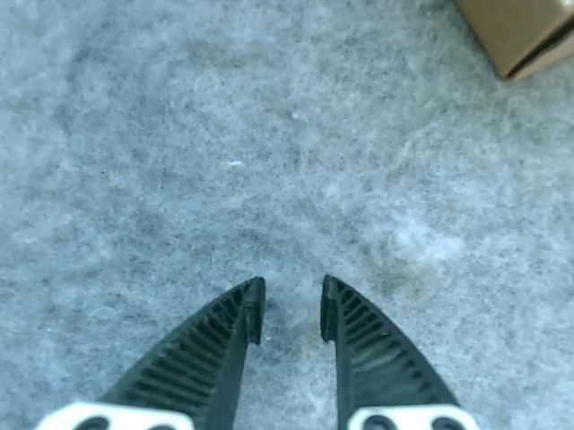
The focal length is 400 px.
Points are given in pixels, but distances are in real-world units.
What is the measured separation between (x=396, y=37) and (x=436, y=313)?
0.10 m

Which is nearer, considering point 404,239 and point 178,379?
point 178,379

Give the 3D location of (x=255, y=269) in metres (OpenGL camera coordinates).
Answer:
(-0.015, -0.019, -0.139)

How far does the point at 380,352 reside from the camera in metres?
0.09

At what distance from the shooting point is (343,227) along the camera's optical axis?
14.2cm

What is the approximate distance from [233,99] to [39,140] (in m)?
0.07

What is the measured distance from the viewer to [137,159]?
144 millimetres

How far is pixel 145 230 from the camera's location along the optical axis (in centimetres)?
14.1

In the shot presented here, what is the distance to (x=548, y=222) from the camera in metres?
0.14

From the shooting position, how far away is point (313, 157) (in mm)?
145

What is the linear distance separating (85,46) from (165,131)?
0.147 ft

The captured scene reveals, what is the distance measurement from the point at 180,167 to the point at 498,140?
114 millimetres

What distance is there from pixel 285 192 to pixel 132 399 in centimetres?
8.3

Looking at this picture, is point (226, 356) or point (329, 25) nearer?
point (226, 356)

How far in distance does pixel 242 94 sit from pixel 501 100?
0.09 metres

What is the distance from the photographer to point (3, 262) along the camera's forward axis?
139mm

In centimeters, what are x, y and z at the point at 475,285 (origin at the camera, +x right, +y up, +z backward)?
(6.1, -2.4, -14.0)

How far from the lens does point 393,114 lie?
0.15m

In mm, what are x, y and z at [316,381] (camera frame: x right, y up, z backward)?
(6, -55, -135)

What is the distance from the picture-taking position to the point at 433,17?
0.494 ft
